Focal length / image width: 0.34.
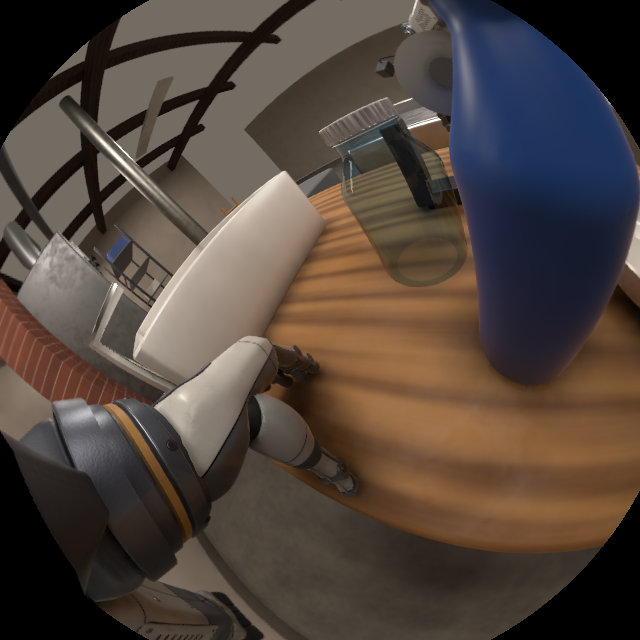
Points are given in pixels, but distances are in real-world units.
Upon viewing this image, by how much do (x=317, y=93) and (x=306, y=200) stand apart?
24.604ft

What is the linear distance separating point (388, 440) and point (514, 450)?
94 millimetres

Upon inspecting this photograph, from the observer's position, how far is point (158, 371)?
0.214 meters

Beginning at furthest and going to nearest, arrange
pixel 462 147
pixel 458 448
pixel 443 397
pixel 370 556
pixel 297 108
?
pixel 297 108
pixel 370 556
pixel 443 397
pixel 458 448
pixel 462 147

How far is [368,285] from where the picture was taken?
0.254 metres

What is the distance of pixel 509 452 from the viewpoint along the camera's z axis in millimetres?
83

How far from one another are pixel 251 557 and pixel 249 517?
0.290 meters

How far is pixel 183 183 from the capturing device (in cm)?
378.3

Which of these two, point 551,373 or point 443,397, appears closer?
point 551,373

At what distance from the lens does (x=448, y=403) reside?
0.130 metres

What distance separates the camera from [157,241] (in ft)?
11.624

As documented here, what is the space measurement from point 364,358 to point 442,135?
0.686 metres

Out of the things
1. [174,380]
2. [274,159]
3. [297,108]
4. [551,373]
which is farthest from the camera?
[274,159]

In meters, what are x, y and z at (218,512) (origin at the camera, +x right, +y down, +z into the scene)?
(-0.725, 1.375, 1.008)

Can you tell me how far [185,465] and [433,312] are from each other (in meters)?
0.203

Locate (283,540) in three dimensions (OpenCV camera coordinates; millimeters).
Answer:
(-191, 1156, 715)

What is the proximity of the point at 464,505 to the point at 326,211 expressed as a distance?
576 millimetres

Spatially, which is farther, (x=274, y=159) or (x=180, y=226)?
(x=274, y=159)

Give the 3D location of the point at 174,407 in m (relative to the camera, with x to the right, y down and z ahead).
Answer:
(-0.053, 0.032, 0.062)

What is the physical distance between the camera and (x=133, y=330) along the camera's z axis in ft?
3.630

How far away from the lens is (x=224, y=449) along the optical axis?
0.062 meters

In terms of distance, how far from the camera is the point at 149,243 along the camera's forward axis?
3.411 metres

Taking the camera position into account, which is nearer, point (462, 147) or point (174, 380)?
point (462, 147)
